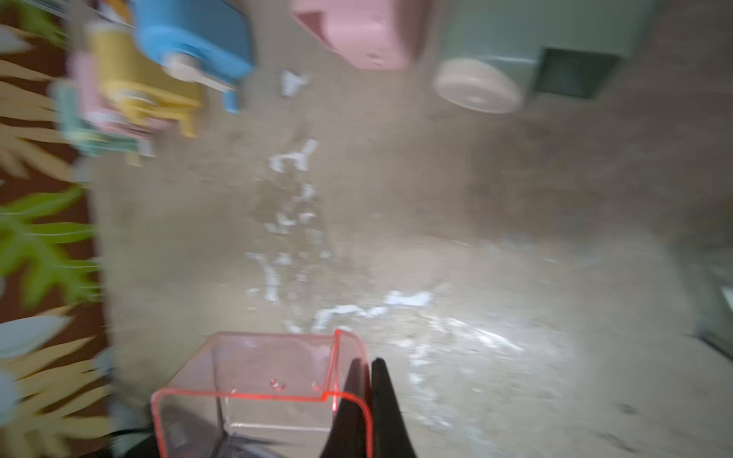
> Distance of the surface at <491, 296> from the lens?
178 mm
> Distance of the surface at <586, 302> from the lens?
154 mm
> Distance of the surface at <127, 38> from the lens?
254 mm
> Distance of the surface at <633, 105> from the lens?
137 mm
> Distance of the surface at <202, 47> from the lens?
224 mm
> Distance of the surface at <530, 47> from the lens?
110 mm
